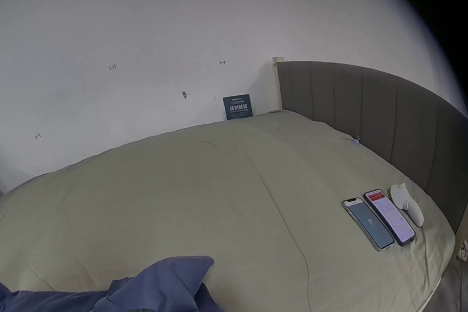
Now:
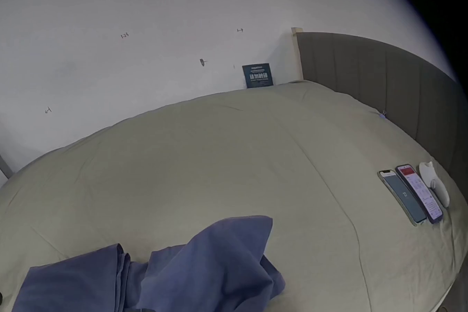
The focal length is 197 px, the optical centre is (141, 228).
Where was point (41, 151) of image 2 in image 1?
[30, 174]
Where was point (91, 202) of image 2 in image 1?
[69, 233]
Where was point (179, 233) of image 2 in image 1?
[139, 266]
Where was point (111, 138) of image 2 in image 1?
[94, 169]
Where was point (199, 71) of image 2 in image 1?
[180, 103]
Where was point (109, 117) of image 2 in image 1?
[95, 146]
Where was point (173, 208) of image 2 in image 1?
[137, 243]
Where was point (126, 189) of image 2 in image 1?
[100, 223]
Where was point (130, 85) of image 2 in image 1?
[115, 116]
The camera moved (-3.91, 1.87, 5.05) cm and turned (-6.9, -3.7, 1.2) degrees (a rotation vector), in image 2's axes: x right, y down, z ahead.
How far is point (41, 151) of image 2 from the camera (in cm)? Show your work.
In image 1: (30, 174)
Lens distortion: too large to triangulate
Depth ≈ 129.2 cm
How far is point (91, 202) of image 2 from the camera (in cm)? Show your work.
In image 1: (69, 233)
Lens distortion: small
Without the rotation = (69, 233) rotated by (6.9, 3.7, -1.2) degrees = (83, 211)
Shift in y = 211 - 202 = 9 px, too small to triangulate
Depth ≈ 46.9 cm
